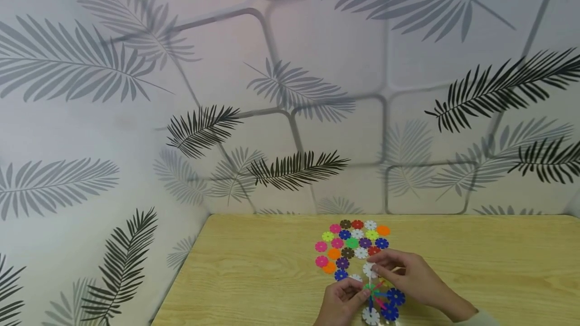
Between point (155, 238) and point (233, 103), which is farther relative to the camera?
point (155, 238)

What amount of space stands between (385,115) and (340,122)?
0.297 ft

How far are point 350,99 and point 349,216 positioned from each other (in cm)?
39.2

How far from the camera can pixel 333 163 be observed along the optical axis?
1.902 ft

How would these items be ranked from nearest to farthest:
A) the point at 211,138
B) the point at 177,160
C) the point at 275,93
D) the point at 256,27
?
the point at 256,27
the point at 275,93
the point at 211,138
the point at 177,160

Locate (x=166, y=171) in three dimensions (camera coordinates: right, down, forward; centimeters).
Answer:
(-34.0, 2.8, 64.2)

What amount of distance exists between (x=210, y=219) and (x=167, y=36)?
0.598 m

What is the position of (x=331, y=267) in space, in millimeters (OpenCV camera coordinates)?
(103, 286, 580)

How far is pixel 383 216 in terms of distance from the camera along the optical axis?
66.5cm

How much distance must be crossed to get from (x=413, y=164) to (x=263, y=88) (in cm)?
38.6

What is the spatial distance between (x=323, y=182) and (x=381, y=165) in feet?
0.506

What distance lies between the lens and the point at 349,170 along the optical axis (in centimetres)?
59.2

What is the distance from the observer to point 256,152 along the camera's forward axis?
593mm

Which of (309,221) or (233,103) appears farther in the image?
(309,221)

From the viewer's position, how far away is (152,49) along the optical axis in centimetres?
43.7

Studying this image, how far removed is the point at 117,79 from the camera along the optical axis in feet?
1.587

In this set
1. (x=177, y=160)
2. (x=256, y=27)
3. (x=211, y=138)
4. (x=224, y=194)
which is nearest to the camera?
(x=256, y=27)

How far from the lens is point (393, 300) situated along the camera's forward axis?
452mm

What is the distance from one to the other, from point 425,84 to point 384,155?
18.5 centimetres

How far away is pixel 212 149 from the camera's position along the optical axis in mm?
600

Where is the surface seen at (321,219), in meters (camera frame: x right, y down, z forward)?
(0.094, 0.185, 0.699)

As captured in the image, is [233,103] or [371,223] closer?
[233,103]

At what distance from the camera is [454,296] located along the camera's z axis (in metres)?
0.379
